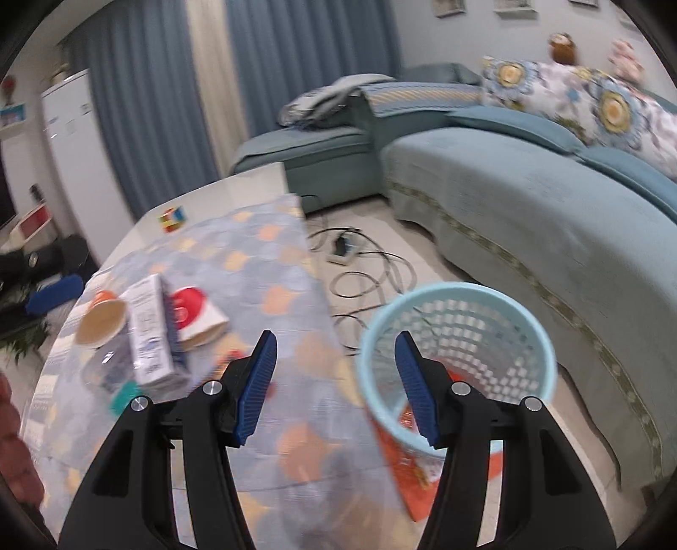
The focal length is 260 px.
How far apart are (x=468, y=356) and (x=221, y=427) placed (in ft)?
1.59

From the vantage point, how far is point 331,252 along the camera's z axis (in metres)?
1.11

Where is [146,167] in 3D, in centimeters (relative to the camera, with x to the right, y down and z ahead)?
(-167.8, -94.2, 168.6)

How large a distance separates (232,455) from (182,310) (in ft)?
0.64

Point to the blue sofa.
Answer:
(529, 203)

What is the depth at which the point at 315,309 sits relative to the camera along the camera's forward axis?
309 mm

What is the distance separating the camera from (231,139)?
1865 millimetres

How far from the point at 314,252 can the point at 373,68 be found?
76.32 inches

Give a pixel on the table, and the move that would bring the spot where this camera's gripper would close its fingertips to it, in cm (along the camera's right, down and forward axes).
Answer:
[254,271], offset (-13.0, -4.3, 26.0)

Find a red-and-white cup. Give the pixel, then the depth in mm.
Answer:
[197,317], 286 mm

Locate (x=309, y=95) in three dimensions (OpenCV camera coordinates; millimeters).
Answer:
(-177, -1122, 1347)

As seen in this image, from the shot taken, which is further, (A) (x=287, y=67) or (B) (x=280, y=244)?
(A) (x=287, y=67)

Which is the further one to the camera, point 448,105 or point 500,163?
point 448,105

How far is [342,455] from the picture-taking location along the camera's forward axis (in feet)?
0.56

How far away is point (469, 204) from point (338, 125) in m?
0.96

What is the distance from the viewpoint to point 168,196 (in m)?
1.90

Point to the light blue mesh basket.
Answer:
(461, 339)

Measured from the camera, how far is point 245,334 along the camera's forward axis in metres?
0.29

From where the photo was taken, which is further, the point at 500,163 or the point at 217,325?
the point at 500,163

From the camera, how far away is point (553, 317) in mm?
471

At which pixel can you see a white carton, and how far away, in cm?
(148, 334), 23.3 cm

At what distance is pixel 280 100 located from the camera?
1798 millimetres
